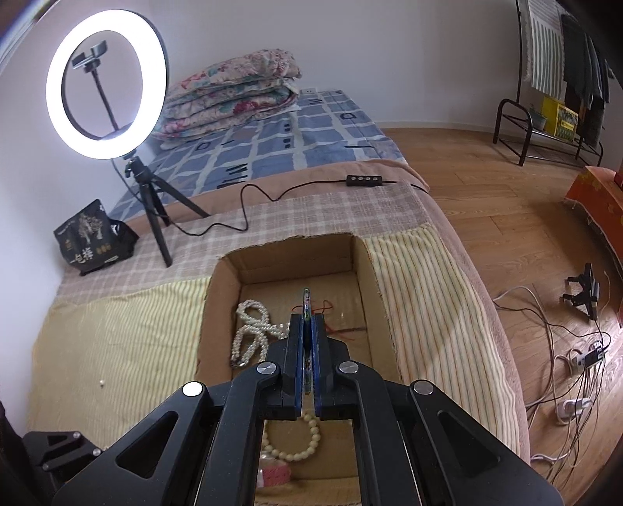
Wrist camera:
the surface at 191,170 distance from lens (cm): 67
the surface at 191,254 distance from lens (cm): 39
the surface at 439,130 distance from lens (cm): 132
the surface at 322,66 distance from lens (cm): 109
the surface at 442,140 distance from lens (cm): 121
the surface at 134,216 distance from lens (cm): 57
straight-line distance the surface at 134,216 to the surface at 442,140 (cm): 164
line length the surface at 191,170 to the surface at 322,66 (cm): 106
